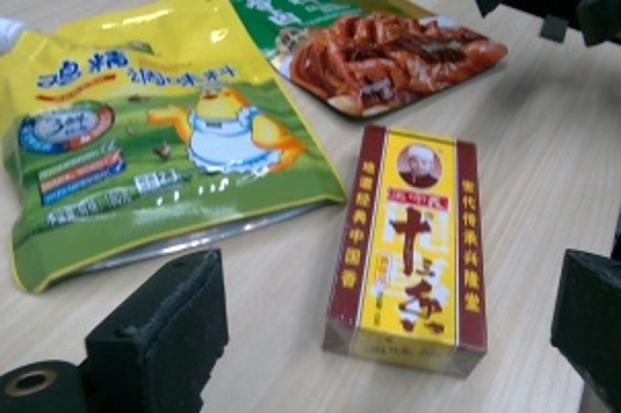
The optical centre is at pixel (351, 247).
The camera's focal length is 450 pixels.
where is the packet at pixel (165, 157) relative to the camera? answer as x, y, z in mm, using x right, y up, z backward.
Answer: (-83, 40, -199)
